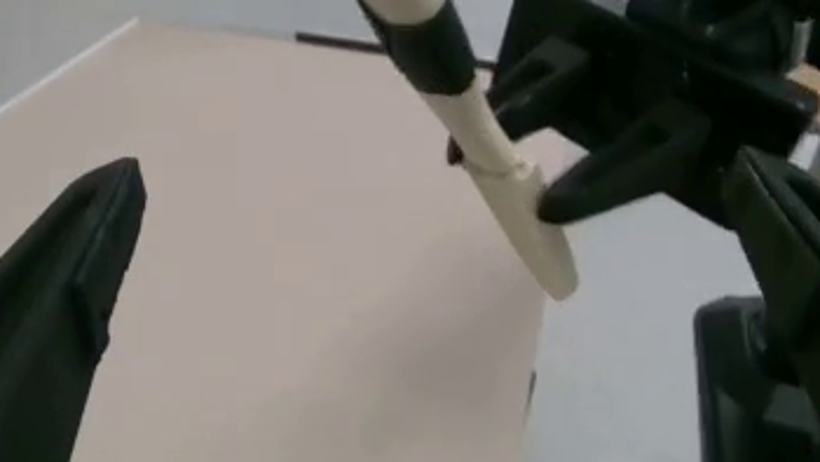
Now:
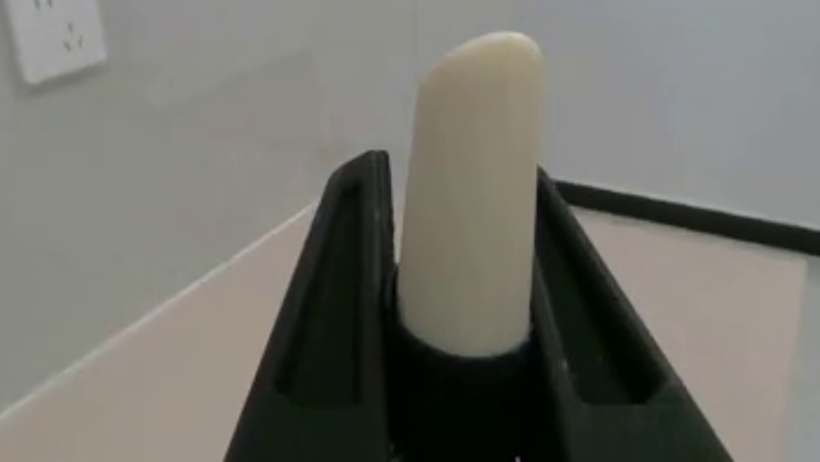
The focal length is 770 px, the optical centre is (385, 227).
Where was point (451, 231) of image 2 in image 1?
moved
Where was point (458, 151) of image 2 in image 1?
moved
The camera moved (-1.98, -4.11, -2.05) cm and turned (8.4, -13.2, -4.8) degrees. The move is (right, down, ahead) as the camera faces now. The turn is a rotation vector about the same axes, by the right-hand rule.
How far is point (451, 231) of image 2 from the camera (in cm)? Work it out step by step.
Match in image 1: it moved, so can't triangulate
Depth by eye ≈ 8.2 cm
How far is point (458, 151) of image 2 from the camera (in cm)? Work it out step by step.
Match in image 1: it moved, so can't triangulate
Depth by eye ≈ 8.2 cm
